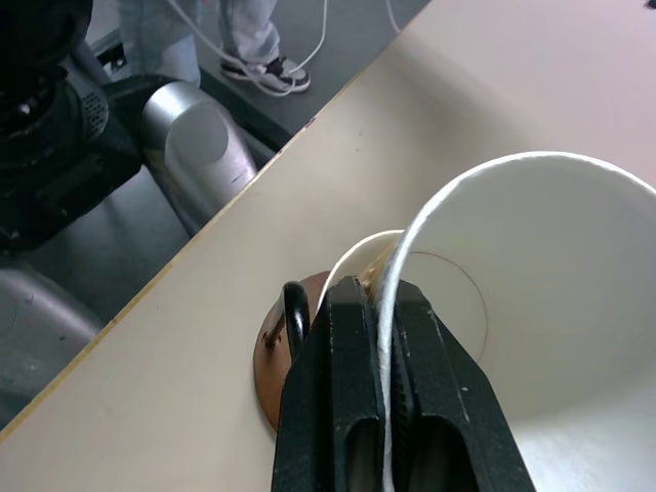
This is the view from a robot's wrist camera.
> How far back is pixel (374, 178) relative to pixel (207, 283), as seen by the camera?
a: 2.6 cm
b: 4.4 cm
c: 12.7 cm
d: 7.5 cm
b
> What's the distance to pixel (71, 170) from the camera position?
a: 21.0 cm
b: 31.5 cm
b
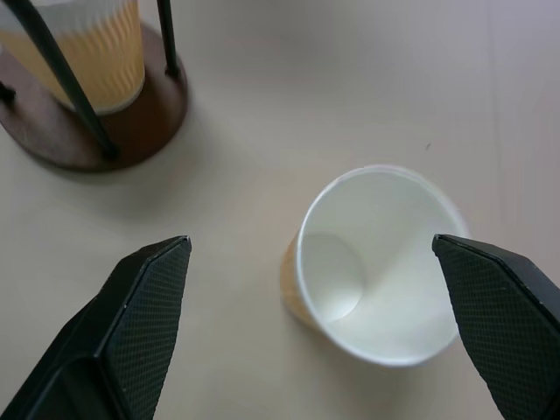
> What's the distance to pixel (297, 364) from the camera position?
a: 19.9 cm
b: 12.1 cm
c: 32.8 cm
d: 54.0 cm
a
